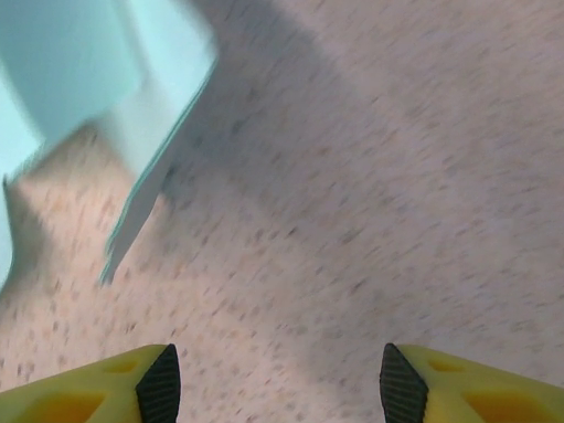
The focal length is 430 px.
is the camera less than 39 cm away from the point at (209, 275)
yes

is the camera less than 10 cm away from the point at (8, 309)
no

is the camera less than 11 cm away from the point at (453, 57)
no

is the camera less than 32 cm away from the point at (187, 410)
yes

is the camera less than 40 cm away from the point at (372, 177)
yes

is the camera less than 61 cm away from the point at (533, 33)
yes

